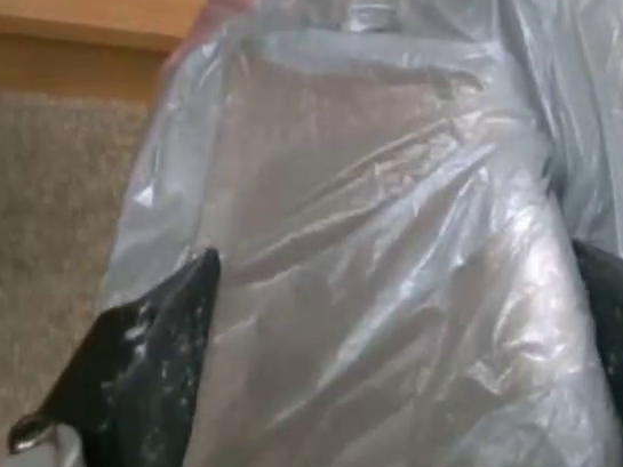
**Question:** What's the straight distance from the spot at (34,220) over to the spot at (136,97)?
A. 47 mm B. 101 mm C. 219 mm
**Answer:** B

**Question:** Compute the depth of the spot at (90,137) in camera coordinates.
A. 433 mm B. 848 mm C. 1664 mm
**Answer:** A

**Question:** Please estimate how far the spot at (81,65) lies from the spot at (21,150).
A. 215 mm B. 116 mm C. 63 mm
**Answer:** C

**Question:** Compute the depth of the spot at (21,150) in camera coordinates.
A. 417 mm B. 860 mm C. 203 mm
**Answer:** A

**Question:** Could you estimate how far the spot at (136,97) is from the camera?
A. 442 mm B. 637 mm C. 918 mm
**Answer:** A

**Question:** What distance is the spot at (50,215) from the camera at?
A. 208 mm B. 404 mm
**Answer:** B

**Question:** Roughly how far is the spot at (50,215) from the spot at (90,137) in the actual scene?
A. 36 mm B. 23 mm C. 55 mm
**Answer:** C

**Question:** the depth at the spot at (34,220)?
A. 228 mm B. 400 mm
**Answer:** B

